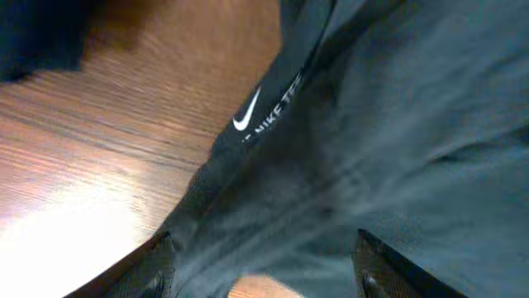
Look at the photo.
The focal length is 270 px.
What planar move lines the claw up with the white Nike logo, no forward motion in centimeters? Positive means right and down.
[-1.2, -2.2]
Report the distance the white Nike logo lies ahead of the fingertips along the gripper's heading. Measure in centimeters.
6.3
